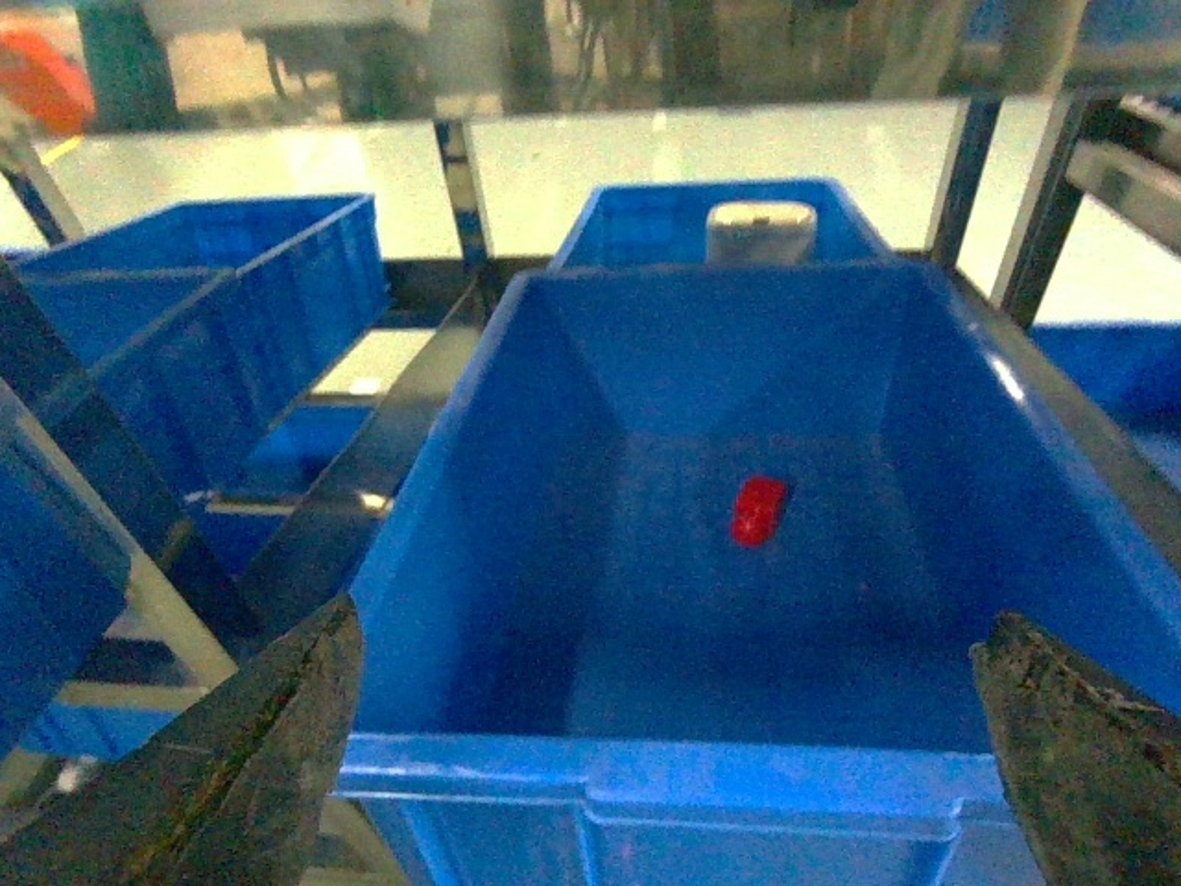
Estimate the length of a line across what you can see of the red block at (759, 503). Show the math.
Actual size ≈ 6.0 cm
Opposite edges: (749, 546), (766, 476)
Apparent size = √((766 − 749)² + (546 − 476)²) = 72 px
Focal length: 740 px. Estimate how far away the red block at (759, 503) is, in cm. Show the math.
Depth = focal length × actual size / apparent size = 740 × 6.0 / 72 = 61.7 cm
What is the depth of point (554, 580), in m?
0.580
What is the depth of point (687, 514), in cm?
63.4
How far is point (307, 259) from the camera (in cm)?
88.5
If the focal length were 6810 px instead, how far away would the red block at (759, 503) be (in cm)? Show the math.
Depth = focal length × actual size / apparent size = 6810 × 6.0 / 72 = 567.5 cm
